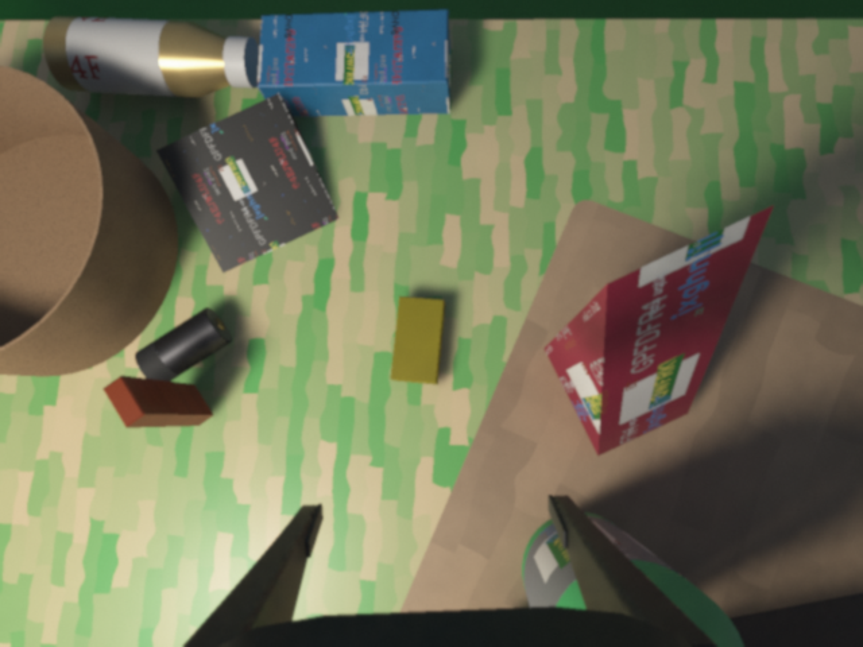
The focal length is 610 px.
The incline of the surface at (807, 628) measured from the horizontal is 90 degrees.
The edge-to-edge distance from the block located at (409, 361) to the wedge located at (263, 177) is 68 millimetres.
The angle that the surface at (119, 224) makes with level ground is 89 degrees.
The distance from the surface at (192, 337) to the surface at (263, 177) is 108 millimetres.
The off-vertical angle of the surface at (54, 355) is 1 degree.
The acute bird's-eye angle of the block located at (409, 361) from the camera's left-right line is 84 degrees.
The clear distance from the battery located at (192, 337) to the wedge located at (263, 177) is 27 millimetres.
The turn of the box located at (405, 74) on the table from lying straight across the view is 1 degree.
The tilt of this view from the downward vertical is 10 degrees.
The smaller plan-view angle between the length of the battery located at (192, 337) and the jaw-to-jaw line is 31 degrees.
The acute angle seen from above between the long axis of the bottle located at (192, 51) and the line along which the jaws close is 7 degrees.
